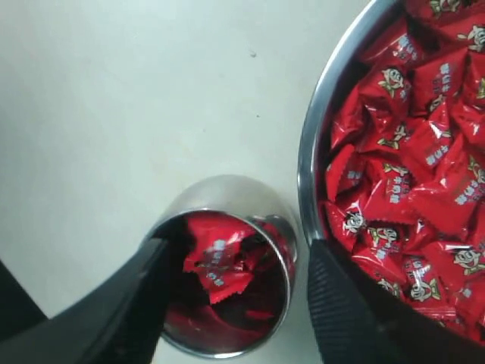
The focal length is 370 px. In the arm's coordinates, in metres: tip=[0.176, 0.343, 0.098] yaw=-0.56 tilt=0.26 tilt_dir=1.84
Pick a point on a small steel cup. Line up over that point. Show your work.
Small steel cup: pixel (241, 197)
Spot straight below the gripper: (257, 223)
Gap right in the picture ≈ -0.010 m
Gap up in the picture ≈ 0.007 m
Picture right, in the arm's axes = (cos(yaw), sin(yaw)) = (cos(-0.56), sin(-0.56)) = (0.847, -0.531)
Picture up, in the arm's axes = (-sin(yaw), cos(yaw)) = (0.531, 0.847)
Move = gap right * picture right + gap up * picture up = -0.010 * (0.847, -0.531) + 0.007 * (0.531, 0.847) = (-0.005, 0.011) m
Target = tip + move = (0.176, 0.343) + (-0.005, 0.011) = (0.171, 0.354) m
Distance to move = sqrt((-0.005)^2 + 0.011^2) = 0.012 m
Lined up before the move (within 0.02 m)? 0.012 < 0.02, so yes
